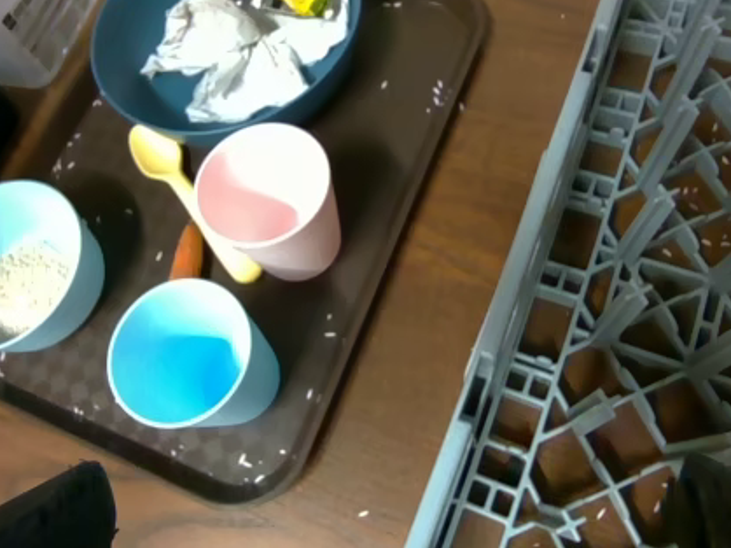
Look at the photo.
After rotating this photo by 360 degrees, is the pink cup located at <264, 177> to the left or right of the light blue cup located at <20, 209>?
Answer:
Right
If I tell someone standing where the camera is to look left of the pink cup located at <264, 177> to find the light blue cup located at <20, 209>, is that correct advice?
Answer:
Yes
